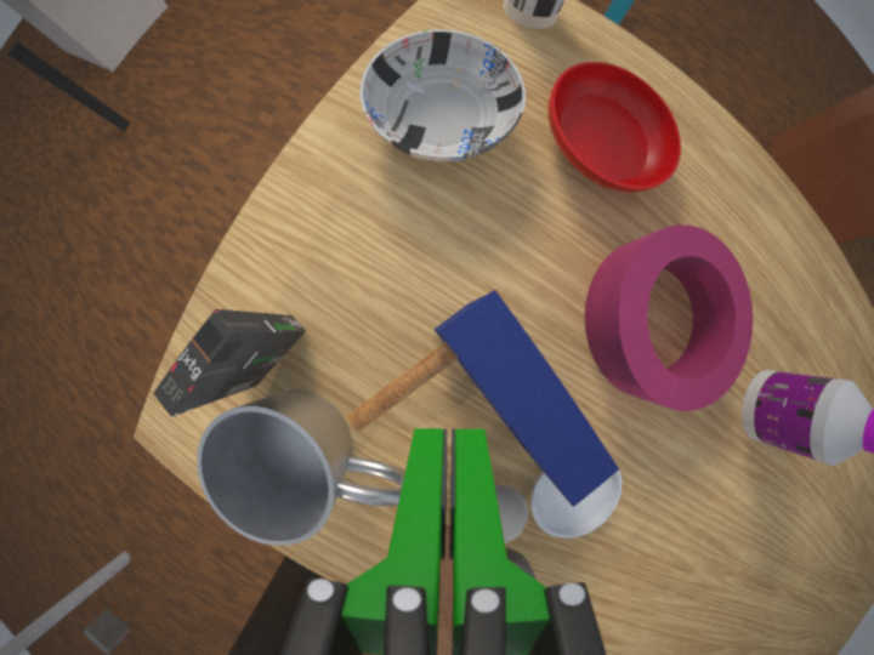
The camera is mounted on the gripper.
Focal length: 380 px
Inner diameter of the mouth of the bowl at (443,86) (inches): 3.8
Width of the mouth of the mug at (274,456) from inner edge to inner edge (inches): 2.8
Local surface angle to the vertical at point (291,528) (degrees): 2
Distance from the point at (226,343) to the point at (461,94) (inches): 8.7
